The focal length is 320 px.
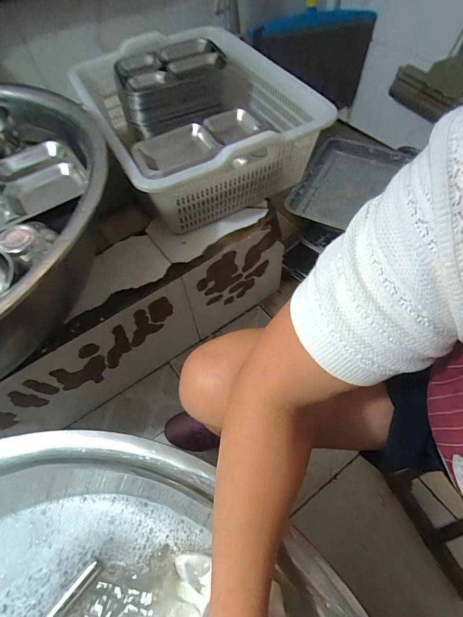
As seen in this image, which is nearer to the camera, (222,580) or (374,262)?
(374,262)

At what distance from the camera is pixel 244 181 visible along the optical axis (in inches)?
24.71

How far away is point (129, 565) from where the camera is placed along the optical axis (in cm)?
42.5

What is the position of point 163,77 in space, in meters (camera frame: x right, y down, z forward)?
(-0.145, -0.489, 0.688)

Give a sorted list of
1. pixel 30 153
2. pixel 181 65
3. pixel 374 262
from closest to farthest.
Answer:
1. pixel 374 262
2. pixel 30 153
3. pixel 181 65

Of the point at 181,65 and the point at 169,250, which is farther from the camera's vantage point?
the point at 181,65

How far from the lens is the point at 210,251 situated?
2.192 ft

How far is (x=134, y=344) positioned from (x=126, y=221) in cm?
48.6

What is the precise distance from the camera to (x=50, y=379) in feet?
2.016

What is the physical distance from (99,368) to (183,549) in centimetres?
38.5

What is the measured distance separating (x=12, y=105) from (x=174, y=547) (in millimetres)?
826

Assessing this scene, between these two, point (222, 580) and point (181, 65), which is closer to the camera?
point (222, 580)

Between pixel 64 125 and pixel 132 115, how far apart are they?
0.160 metres

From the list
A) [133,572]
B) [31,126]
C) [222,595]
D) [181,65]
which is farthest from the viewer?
[181,65]

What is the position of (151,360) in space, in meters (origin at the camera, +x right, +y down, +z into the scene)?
(-0.198, 0.129, 0.806)

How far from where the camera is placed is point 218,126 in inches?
26.75

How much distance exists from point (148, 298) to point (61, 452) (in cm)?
31.3

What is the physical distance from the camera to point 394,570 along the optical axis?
619mm

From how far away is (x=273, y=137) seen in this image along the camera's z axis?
549mm

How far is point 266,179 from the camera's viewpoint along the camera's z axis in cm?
65.0

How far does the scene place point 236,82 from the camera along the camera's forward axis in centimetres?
72.8

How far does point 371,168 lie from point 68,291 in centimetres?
88.2

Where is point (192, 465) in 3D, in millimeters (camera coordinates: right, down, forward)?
(-44, 176, 363)
